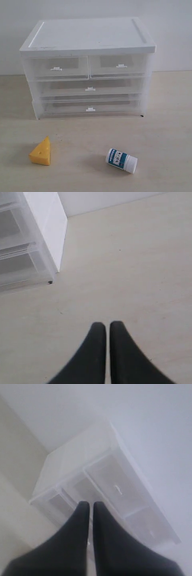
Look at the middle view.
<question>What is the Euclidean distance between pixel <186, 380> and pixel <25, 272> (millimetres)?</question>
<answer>About 327 mm.</answer>
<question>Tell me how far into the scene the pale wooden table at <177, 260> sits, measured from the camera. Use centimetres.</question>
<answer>About 42.1 cm.</answer>
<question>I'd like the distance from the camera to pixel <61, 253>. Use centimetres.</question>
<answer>About 53.8 cm.</answer>
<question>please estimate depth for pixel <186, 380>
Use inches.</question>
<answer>About 10.6 in.</answer>
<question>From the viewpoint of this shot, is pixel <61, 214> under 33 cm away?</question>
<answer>No.</answer>
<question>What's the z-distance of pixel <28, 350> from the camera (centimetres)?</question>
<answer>About 36.2 cm.</answer>
